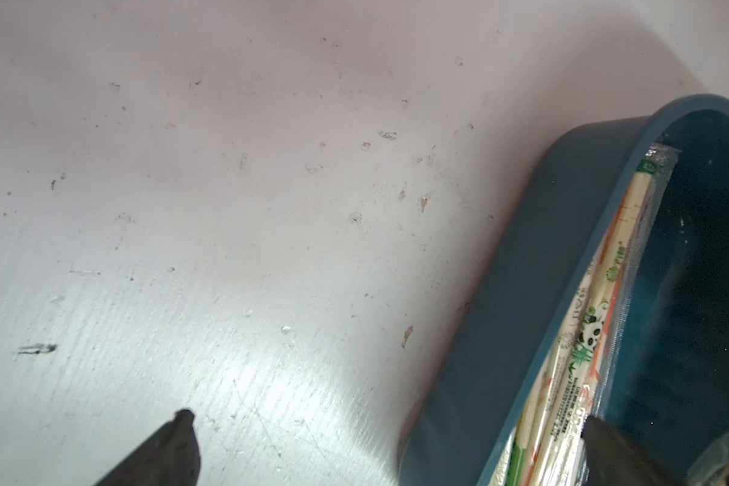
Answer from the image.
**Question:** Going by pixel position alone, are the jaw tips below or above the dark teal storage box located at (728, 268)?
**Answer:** below

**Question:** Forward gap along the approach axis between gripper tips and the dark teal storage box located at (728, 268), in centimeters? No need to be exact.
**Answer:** 15 centimeters

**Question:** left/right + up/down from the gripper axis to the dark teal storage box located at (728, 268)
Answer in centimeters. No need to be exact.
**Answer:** right 22 centimeters and down 5 centimeters

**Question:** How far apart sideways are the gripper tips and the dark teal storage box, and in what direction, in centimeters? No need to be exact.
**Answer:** right 22 centimeters

